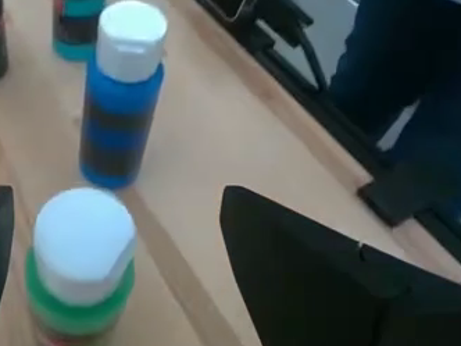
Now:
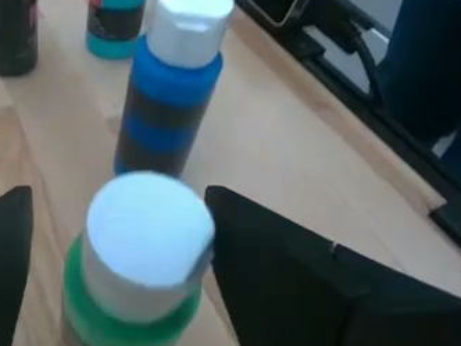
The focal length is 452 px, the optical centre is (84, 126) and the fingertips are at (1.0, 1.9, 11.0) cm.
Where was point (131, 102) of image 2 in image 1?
[88, 110]
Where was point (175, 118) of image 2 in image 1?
[126, 124]
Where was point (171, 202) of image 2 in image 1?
[99, 214]
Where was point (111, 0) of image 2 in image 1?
[72, 9]
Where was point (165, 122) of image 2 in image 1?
[118, 129]
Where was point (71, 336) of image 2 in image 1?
[37, 319]
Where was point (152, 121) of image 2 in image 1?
[106, 128]
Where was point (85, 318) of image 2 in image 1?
[44, 306]
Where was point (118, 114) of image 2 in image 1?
[80, 118]
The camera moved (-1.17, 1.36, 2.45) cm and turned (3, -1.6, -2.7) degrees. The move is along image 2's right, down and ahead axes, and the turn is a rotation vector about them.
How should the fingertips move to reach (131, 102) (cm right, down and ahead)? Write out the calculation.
Match in image 1: (88, 110)
Lens distortion: small
Without the rotation = (88, 110) rotated by (-3, 1.6, 2.7) degrees = (101, 134)
Shift in y = 134 - 102 = 32 px
Pixels from centre = 134 - 126 = 8 px
Depth = (focal length * move down - pixels from centre * move ahead) / shift = (452 * 1.36 - 8 * 2.45) / 32 = (614.72 - 19.6) / 32 = 595.12 / 32 = 18.6 cm
Right of the camera = (x - centre x) * depth / focal length = (131 - 84) * 18.6 / 452 = 1.9 cm
Down from the camera = (y - centre y) * depth / focal length = (102 - 126) * 18.6 / 452 = -1.0 cm
From the fingertips = (right, down, depth) - fingertips = (1.9, -1.0, 18.6) - (1.0, 1.9, 11.0) = (0.9, -2.9, 7.6) cm
Would the fingertips close on that exact spot? no
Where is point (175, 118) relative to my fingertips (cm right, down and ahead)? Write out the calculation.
Match in image 1: (126, 124)
Lens distortion: small
Without the rotation = (126, 124) rotated by (-3, 1.6, 2.7) degrees = (138, 150)
Shift in x = 138 - 175 = -37 px
Pixels from centre = 138 - 84 = 54 px
Depth = (focal length * move right - pixels from centre * move ahead) / shift = (452 * (-1.17) - 54 * 2.45) / (-37) = (-528.84 - 132.3) / (-37) = -661.14 / (-37) = 17.9 cm
Right of the camera = (x - centre x) * depth / focal length = (175 - 84) * 17.9 / 452 = 3.6 cm
Down from the camera = (y - centre y) * depth / focal length = (118 - 126) * 17.9 / 452 = -0.3 cm
From the fingertips = (right, down, depth) - fingertips = (3.6, -0.3, 17.9) - (1.0, 1.9, 11.0) = (2.6, -2.2, 6.9) cm
Would the fingertips close on that exact spot? no
